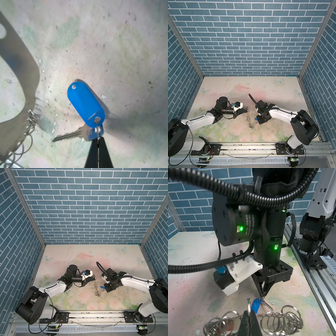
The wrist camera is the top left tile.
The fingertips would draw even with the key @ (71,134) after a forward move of 2.2 centimeters.
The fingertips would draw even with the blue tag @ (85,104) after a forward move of 1.5 centimeters.
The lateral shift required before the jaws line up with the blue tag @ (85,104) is 1.0 centimeters to the left.
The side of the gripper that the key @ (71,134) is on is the left.
